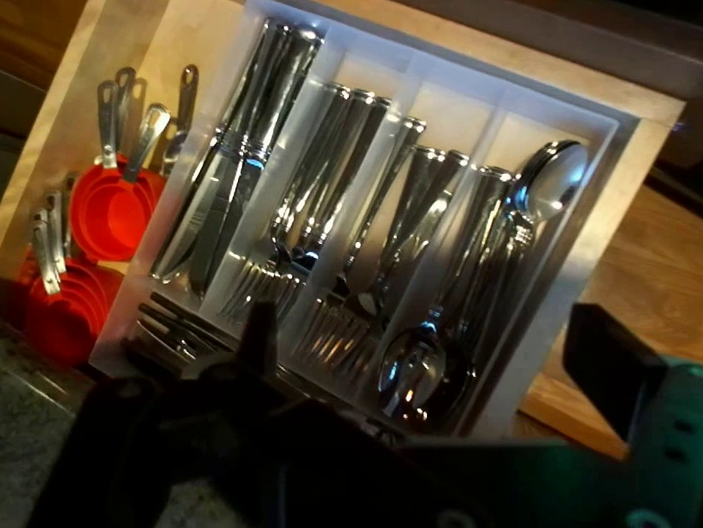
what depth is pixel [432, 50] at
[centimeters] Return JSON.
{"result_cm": 39.1}

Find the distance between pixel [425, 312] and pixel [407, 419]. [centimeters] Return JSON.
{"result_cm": 7.8}

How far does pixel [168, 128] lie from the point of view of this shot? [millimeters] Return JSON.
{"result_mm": 475}

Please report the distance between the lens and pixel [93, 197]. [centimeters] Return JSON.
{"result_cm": 46.3}

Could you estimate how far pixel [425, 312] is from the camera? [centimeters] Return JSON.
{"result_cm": 40.0}

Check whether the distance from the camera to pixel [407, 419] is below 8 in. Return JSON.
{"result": false}

